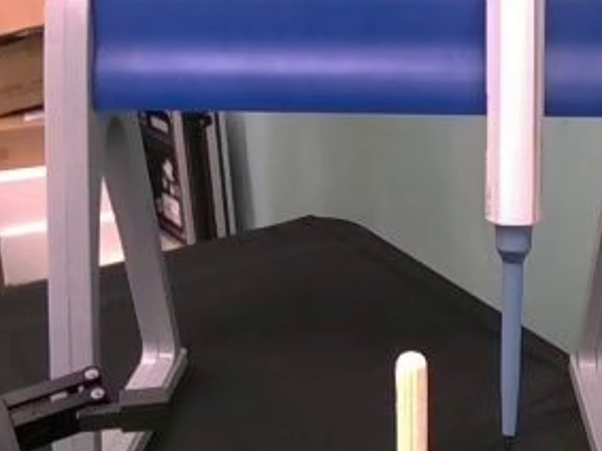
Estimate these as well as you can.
Report the depth value at the surface at (462, 94). Measure in metres. 0.375 meters
Please determine whether the surface at (311, 120) is closer to the camera than the surface at (145, 322). No
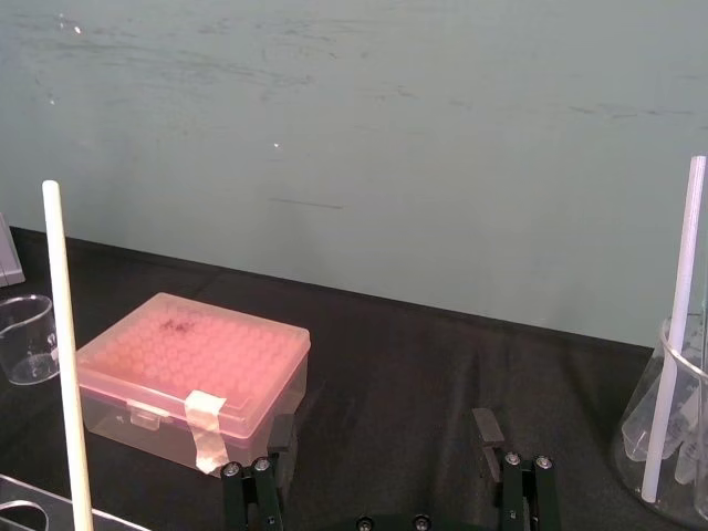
Report the depth value at the surface at (437, 34). Measure in metres. 0.549 meters
Please determine whether the surface at (125, 447) is closer to the camera than the surface at (618, 263). Yes
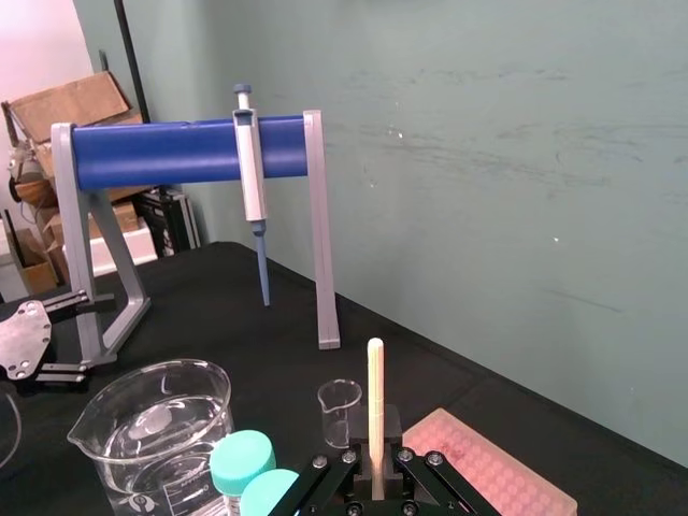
Report the depth value at the surface at (657, 370). Measure in metres. 0.598 meters
Please determine whether the surface at (233, 439) is closer to the camera than the surface at (601, 325). Yes
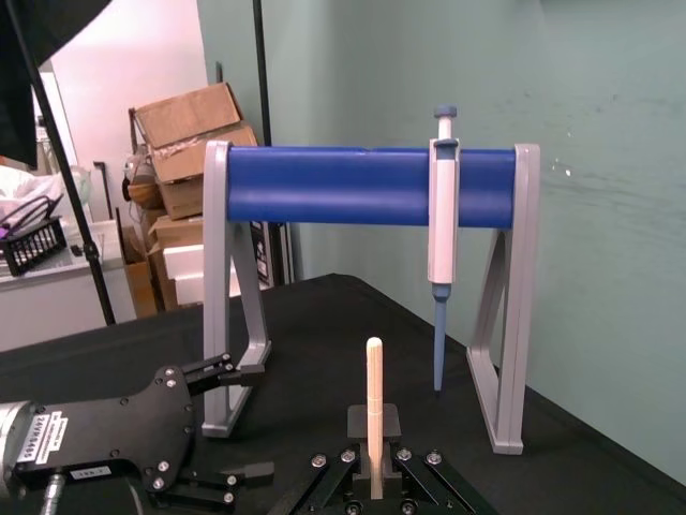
Report the depth value at the surface at (358, 158). Measure in metres. 0.375 meters
Please determine whether the surface at (25, 354) is closer to the camera than the surface at (102, 61). Yes
